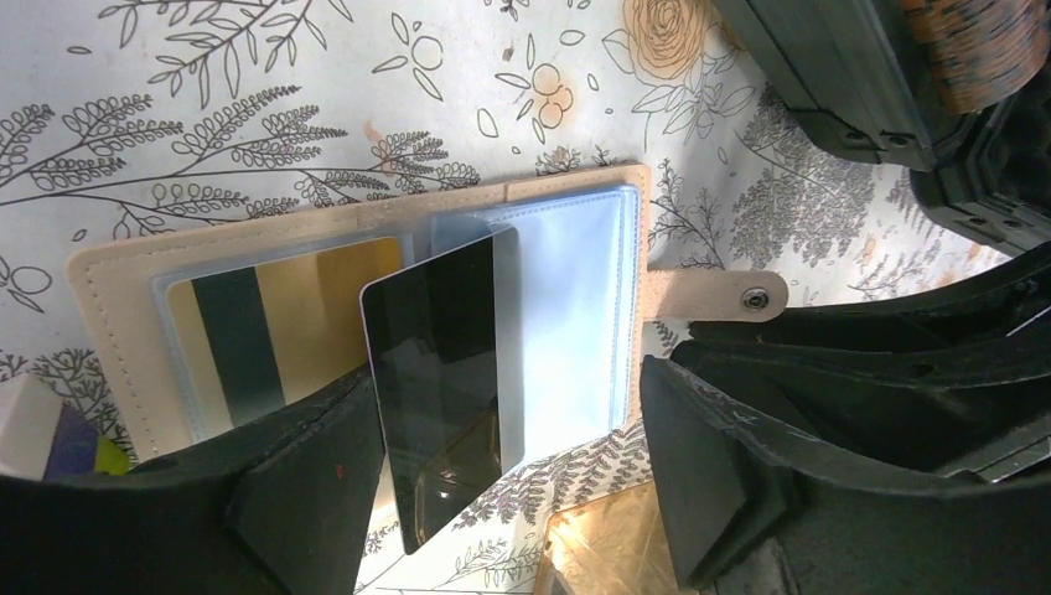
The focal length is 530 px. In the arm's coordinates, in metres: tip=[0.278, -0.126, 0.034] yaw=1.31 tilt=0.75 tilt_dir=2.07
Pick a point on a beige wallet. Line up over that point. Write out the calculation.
Beige wallet: at (690, 294)
Where the gripper would land: (495, 351)
Offset right in the picture ~ 0.084 m
Offset up in the picture ~ 0.002 m
Picture right, in the arm's axes = (cos(yaw), sin(yaw)) = (cos(1.31), sin(1.31)) = (0.258, 0.966)
Picture up, in the arm's axes = (-sin(yaw), cos(yaw)) = (-0.966, 0.258)
Move = offset right * picture right + offset up * picture up = 0.084 * (0.258, 0.966) + 0.002 * (-0.966, 0.258) = (0.020, 0.082) m
New position = tip + move = (0.278, -0.126) + (0.020, 0.082) = (0.298, -0.044) m
Length of the move = sqrt(0.020**2 + 0.082**2) = 0.084 m
Lined up to begin with (within 0.02 m)? 0.084 >= 0.02, so no
